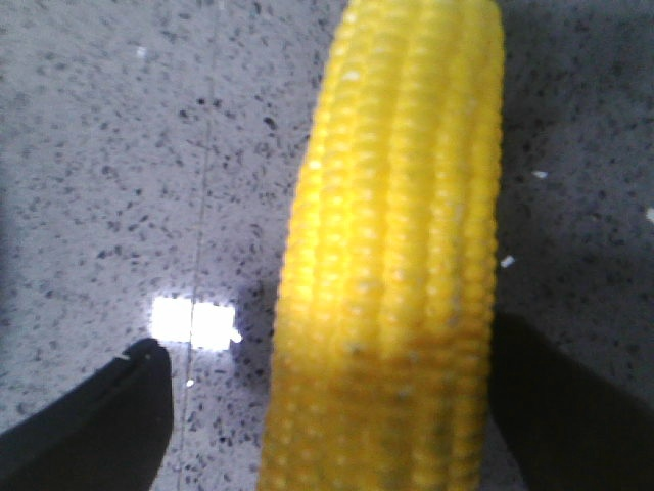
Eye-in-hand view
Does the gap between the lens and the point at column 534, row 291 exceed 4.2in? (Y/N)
Y
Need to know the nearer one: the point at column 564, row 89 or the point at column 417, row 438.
the point at column 417, row 438
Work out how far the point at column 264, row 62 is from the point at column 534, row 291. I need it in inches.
approx. 3.9in
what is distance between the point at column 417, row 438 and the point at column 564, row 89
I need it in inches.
approx. 3.8in
